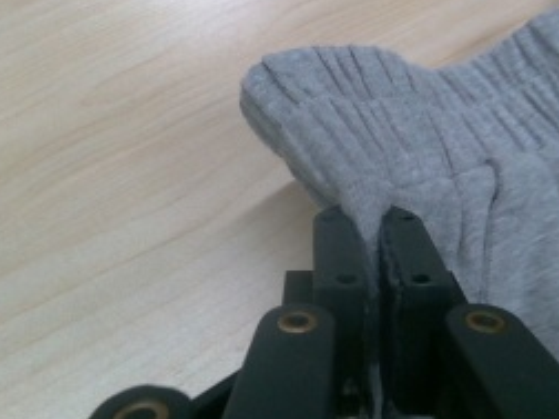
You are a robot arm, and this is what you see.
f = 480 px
What depth would a depth sensor at the camera report for the point at (267,120)? Report lengths in cm. Format: JSON
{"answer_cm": 13.2}
Work out how far the point at (98,56) is from the camera's viewpoint. Report lengths in cm. Format: JSON
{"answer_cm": 18.7}
Let me check the distance from the point at (267,120) to the point at (413,395). Report lengths in cm. Format: JSON
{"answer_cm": 8.1}
Please give distance of the point at (154,256) from the point at (140,178). Report lengths in cm. Format: JSON
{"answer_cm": 2.8}
Is distance camera to the point at (140,178) smaller than 33 cm? Format: JSON
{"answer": true}
Out of the point at (238,23) and the point at (154,256), which one is the farther away? Format: JSON
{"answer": "point at (238,23)"}
